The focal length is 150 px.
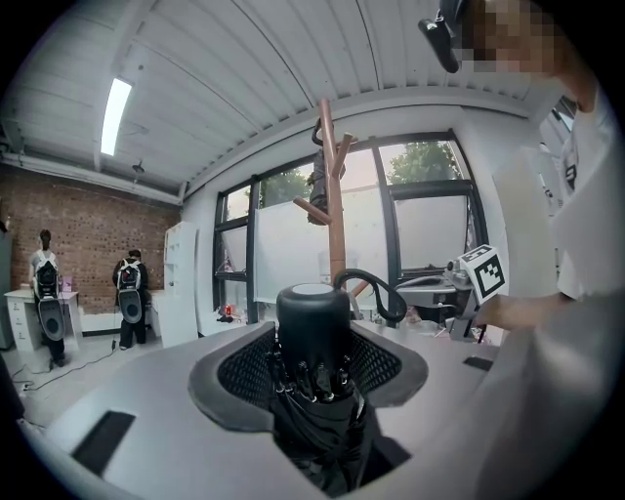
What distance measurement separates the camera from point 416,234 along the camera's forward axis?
50.90 inches

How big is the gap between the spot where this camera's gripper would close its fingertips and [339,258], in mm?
196

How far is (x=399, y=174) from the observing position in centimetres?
131.5

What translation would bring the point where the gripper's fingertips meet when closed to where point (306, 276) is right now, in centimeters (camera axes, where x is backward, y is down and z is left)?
(-155.2, 25.1, 6.2)

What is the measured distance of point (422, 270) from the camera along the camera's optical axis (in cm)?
126.6

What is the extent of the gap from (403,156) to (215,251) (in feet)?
10.08

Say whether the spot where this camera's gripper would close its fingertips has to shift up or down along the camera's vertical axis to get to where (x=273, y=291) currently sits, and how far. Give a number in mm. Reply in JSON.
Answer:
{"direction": "down", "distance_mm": 485}

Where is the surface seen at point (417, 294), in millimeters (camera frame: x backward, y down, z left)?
(-233, 82, -198)

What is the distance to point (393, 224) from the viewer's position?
47.92 inches

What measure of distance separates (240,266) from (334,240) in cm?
221.1

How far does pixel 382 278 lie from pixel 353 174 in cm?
116.5

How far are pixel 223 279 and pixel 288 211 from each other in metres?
1.73

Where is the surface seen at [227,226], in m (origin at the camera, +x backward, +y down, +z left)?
(-2.245, -0.403, 1.394)

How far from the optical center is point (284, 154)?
1698 mm

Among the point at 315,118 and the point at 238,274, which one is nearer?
the point at 315,118

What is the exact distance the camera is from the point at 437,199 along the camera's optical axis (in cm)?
117.9

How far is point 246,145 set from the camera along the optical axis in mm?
1653

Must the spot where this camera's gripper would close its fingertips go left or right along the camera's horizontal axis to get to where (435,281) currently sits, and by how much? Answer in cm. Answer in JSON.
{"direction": "right", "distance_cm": 23.9}

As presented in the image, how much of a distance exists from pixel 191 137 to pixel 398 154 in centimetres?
262.6

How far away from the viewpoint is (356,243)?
1448mm

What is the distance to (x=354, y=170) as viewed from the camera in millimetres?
1505

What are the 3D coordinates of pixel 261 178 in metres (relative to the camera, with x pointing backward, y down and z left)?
(-2.065, -1.106, 0.761)

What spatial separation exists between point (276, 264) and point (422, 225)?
67.60 inches

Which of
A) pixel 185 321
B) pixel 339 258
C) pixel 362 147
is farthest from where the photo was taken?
pixel 185 321

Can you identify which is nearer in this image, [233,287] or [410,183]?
[410,183]

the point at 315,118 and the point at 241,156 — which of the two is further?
the point at 241,156

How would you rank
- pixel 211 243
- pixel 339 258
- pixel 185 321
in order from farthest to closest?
pixel 211 243 → pixel 185 321 → pixel 339 258
